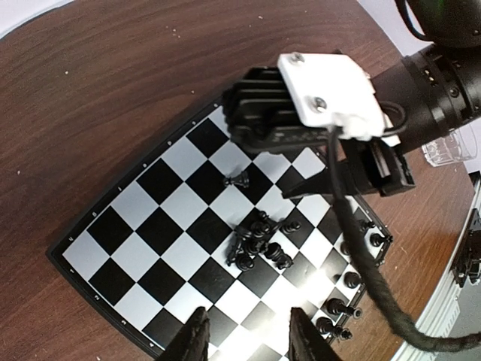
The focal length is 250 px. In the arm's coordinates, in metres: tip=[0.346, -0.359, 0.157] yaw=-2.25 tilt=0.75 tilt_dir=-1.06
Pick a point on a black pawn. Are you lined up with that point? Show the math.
Black pawn: at (291, 227)
Going straight down, the gripper lands at: (202, 283)
Offset right in the image: about 0.079 m
Offset up in the image: about 0.052 m
Image right, in the arm's axes = (cos(yaw), sin(yaw)) = (cos(-2.25), sin(-2.25)) = (-0.628, -0.778)
Image up, in the arm's axes = (-sin(yaw), cos(yaw)) = (0.778, -0.628)
Move = offset right * image right + offset up * image up = 0.079 * (-0.628, -0.778) + 0.052 * (0.778, -0.628) = (-0.009, -0.094) m
Target = tip + move = (0.346, -0.359) + (-0.009, -0.094) = (0.337, -0.453) m
Length of the move = sqrt((-0.009)^2 + (-0.094)^2) = 0.094 m
Lined up (within 0.02 m)? 0.094 >= 0.02, so no
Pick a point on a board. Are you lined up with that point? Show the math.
Board: at (144, 255)
Going straight down, the gripper lands at: (202, 283)
Offset right in the image: about -0.052 m
Offset up in the image: about 0.023 m
Image right, in the arm's axes = (cos(yaw), sin(yaw)) = (cos(-2.25), sin(-2.25)) = (-0.628, -0.778)
Image up, in the arm's axes = (-sin(yaw), cos(yaw)) = (0.778, -0.628)
Move = offset right * image right + offset up * image up = -0.052 * (-0.628, -0.778) + 0.023 * (0.778, -0.628) = (0.051, 0.026) m
Target = tip + move = (0.346, -0.359) + (0.051, 0.026) = (0.397, -0.333) m
Length of the move = sqrt(0.051^2 + 0.026^2) = 0.057 m
Lined up (within 0.02 m)? 0.057 >= 0.02, so no
